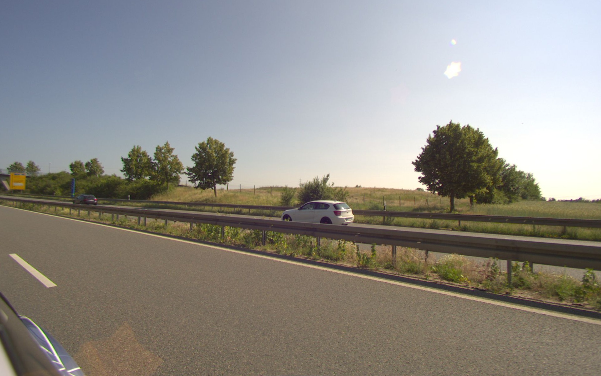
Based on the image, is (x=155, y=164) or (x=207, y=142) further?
(x=155, y=164)

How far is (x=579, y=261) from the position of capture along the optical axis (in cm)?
431

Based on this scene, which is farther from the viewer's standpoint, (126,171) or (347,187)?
(126,171)

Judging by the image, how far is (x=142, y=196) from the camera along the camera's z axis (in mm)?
47994

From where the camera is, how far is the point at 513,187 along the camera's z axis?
166ft

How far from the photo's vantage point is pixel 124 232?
11.8m

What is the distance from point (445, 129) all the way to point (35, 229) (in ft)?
95.7

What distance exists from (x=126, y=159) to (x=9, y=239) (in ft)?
181

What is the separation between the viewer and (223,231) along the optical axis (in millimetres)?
10469

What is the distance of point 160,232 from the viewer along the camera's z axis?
471 inches

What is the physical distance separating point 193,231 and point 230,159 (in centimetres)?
2715

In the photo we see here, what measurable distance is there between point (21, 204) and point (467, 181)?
41.4 metres

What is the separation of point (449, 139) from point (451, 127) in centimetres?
99

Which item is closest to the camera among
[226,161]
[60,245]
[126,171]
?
[60,245]

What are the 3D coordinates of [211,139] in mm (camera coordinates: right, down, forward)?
(-10278, -5613, 38162)

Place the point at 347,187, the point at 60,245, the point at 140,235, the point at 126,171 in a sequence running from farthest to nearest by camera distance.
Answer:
the point at 126,171
the point at 347,187
the point at 140,235
the point at 60,245

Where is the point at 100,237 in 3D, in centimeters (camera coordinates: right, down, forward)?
(-661, 166, 1058)

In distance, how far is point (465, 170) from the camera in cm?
2588

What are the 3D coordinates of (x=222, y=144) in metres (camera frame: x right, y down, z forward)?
(-8.89, -4.99, 37.91)

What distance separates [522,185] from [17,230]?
2363 inches

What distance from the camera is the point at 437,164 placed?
25554 millimetres

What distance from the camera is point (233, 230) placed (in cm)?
974

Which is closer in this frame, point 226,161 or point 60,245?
point 60,245
